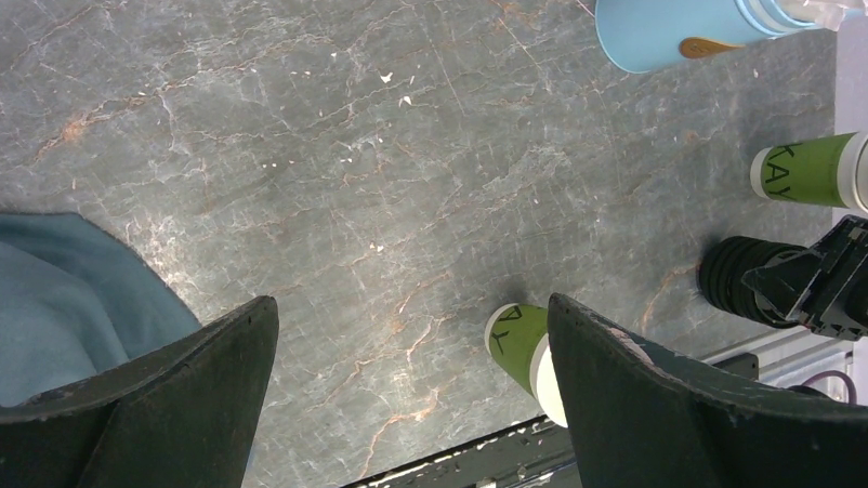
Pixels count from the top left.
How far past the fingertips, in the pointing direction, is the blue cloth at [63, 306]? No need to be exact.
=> Moving straight along its axis, the tool tip reaches the level of the blue cloth at [63, 306] after 6 cm.
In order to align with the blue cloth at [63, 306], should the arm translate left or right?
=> The blue cloth at [63, 306] is positioned to the gripper's left.
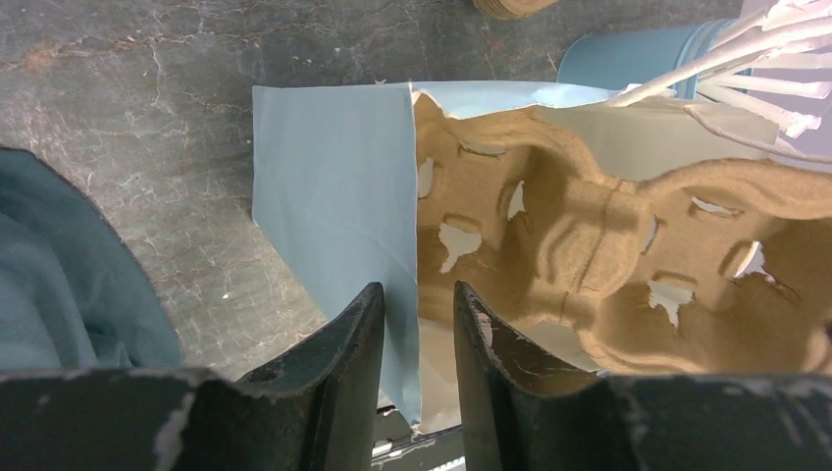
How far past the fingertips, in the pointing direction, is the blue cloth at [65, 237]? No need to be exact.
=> Moving straight along its axis, the tool tip reaches the level of the blue cloth at [65, 237] after 9 cm.
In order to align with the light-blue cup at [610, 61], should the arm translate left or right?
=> The light-blue cup at [610, 61] is positioned to the gripper's right.
